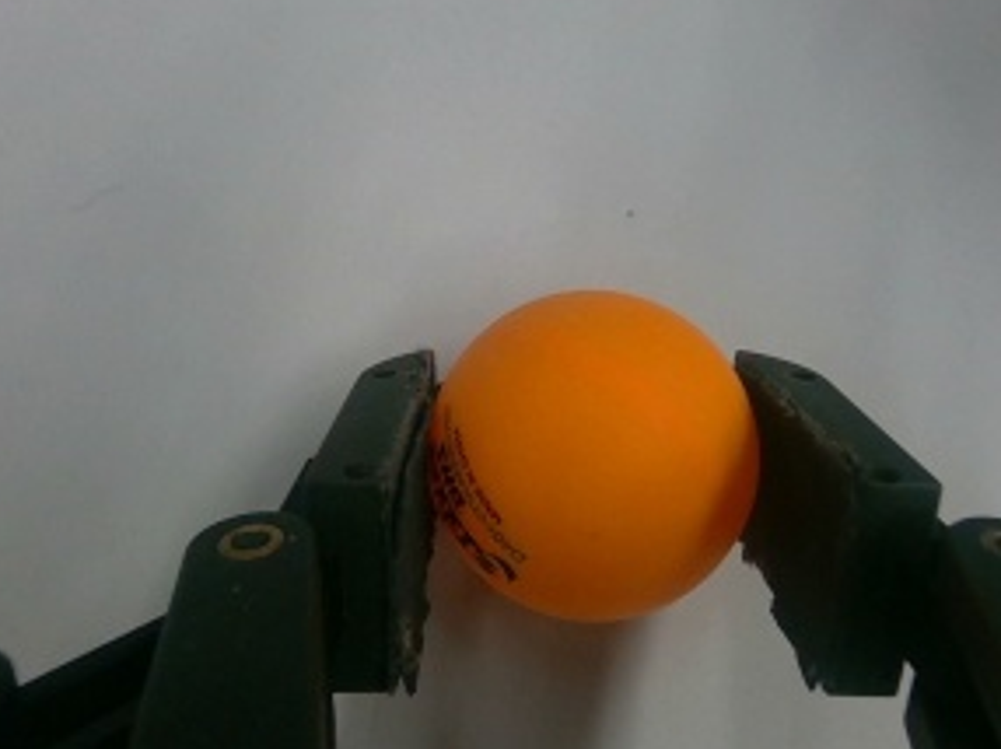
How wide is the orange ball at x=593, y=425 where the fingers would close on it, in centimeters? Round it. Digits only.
3
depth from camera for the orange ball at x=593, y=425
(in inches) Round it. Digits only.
3
